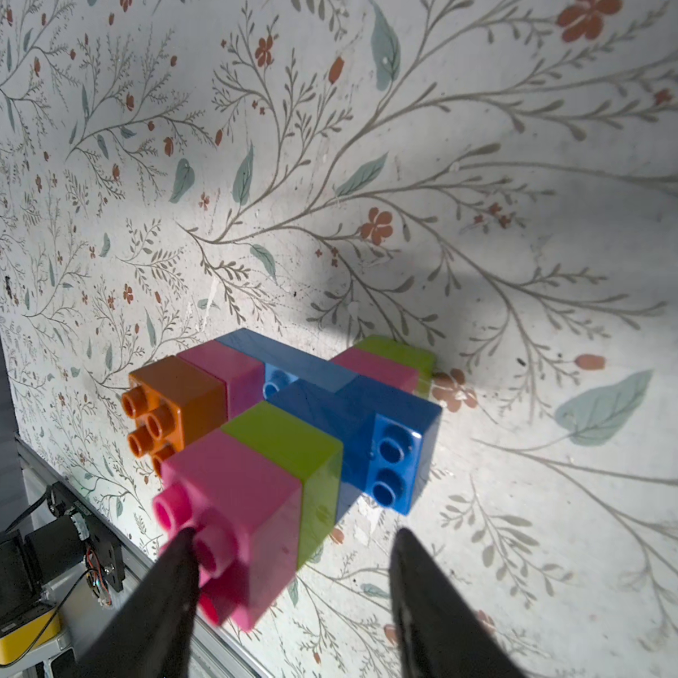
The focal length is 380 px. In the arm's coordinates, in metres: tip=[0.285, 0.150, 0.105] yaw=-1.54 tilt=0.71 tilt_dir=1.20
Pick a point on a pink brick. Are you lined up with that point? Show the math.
Pink brick: at (242, 505)
Spot straight below the gripper: (302, 548)
Error right in the picture ≈ -0.009 m
Error up in the picture ≈ 0.014 m
Picture right, in the arm's axes = (cos(yaw), sin(yaw)) = (cos(-1.54), sin(-1.54)) = (0.031, -1.000)
Picture up, in the arm's axes = (-sin(yaw), cos(yaw)) = (1.000, 0.031)
Move = error right * picture right + error up * picture up = -0.009 * (0.031, -1.000) + 0.014 * (1.000, 0.031) = (0.014, 0.009) m
New position = tip + move = (0.285, 0.150) + (0.014, 0.009) = (0.299, 0.159) m
Distance to move = sqrt(0.014^2 + 0.009^2) = 0.017 m
Lined up (within 0.02 m)? 0.017 < 0.02, so yes
